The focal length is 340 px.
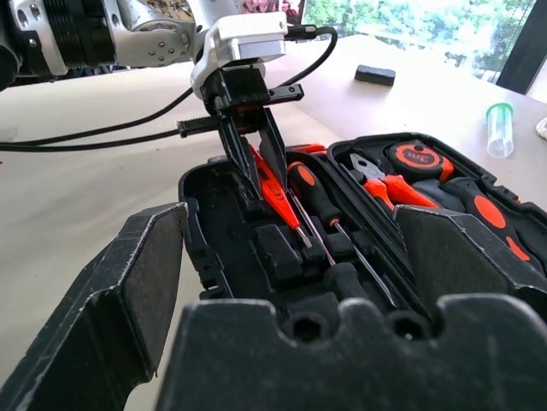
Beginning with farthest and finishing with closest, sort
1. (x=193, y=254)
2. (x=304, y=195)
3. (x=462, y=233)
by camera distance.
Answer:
(x=304, y=195), (x=193, y=254), (x=462, y=233)

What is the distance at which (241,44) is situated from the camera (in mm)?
220

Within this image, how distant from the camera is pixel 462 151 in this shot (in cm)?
41.1

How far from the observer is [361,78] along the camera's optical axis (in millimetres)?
584

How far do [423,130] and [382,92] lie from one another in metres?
0.13

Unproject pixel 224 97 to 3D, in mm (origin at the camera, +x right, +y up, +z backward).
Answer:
(-35, 84, -262)

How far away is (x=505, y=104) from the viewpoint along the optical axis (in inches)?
19.25

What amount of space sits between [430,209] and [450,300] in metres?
0.04

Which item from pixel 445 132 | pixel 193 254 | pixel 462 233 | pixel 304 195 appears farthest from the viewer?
pixel 445 132

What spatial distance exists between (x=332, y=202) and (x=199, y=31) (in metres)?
0.17

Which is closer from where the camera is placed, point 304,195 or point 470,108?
point 304,195

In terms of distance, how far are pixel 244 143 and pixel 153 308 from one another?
21.7 centimetres

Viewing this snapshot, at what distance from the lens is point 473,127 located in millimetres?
468

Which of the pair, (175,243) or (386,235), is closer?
(175,243)

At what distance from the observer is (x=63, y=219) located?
297 millimetres

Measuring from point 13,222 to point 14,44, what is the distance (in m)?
0.15

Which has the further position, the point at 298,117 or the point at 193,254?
the point at 298,117

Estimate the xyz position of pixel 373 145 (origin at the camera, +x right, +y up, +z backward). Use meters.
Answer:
(0.112, 0.065, -0.366)

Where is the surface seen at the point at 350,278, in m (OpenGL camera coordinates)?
(0.055, -0.050, -0.228)

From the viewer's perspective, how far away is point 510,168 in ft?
1.27

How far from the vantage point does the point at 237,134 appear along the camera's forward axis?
0.899 ft

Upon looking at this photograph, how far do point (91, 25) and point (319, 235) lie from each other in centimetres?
22.7

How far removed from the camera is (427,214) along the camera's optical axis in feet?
0.28
